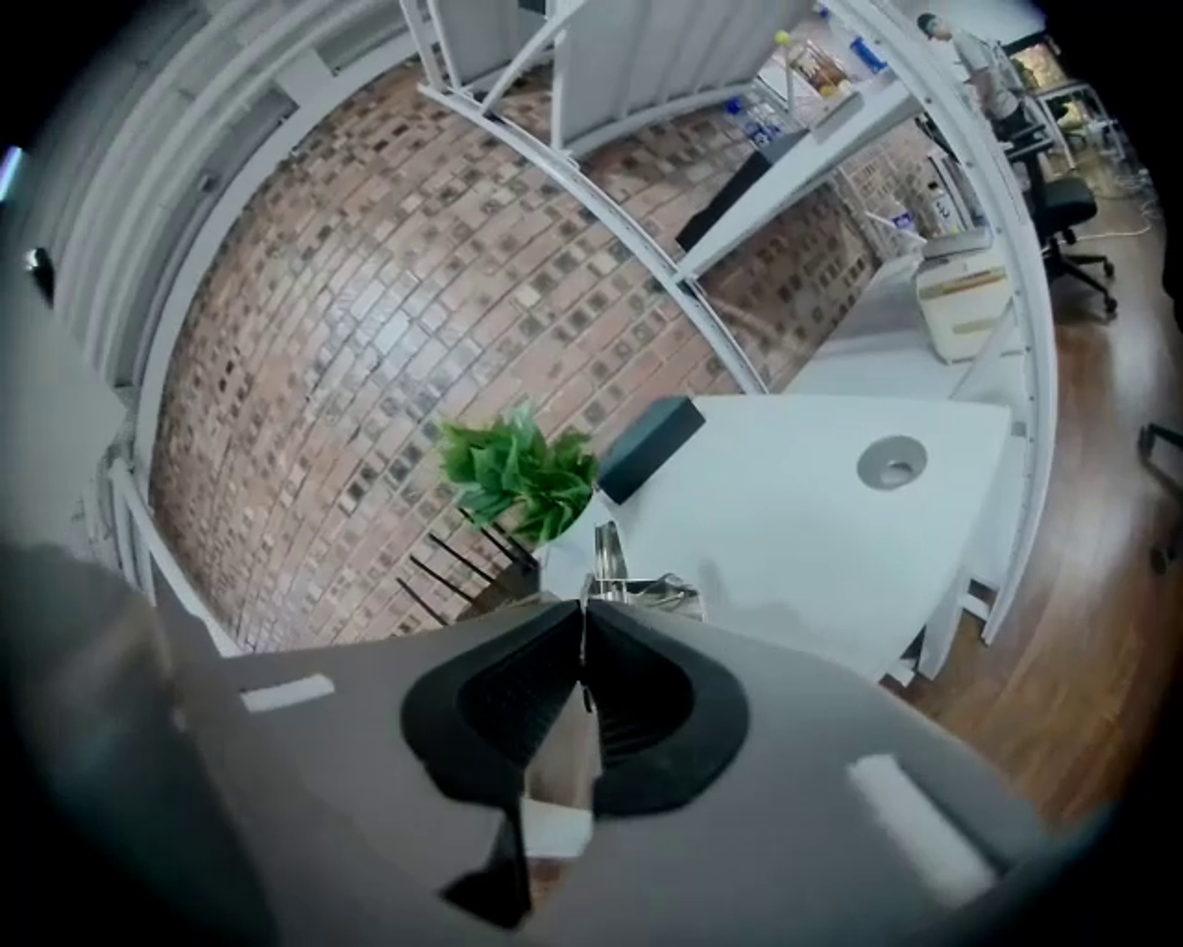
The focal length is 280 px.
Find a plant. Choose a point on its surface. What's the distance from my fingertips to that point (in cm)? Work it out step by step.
Where the fingertips would meet: pixel (570, 597), depth ≈ 10.7 cm
Plant: pixel (518, 474), depth ≈ 34.8 cm
Ahead = object depth - fingertip depth = 34.8 - 10.7 = 24.1 cm
Right of the fingertips ≈ -8.1 cm
Down from the fingertips ≈ -4.3 cm
Distance = sqrt(ahead^2 + right^2 + down^2) = sqrt(24.1^2 + (-8.1)^2 + (-4.3)^2) = 25.8 cm
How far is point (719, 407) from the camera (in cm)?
51.4
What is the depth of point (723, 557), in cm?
26.4
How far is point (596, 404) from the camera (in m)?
0.643
